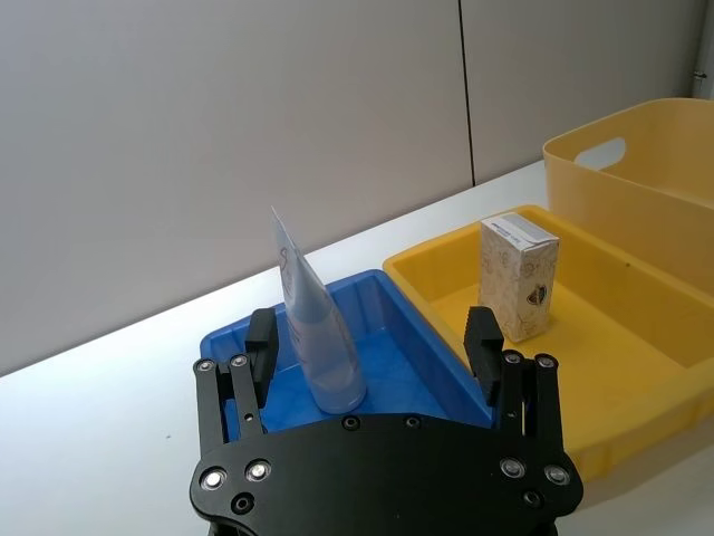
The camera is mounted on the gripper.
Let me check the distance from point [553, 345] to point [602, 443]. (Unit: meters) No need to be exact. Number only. 0.13
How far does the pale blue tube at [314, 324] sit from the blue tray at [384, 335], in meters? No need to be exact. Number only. 0.16
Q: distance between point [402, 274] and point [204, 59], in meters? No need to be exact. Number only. 0.29
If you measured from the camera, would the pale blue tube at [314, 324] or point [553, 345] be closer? pale blue tube at [314, 324]
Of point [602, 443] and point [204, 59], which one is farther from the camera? point [204, 59]
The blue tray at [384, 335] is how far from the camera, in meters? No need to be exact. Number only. 0.42
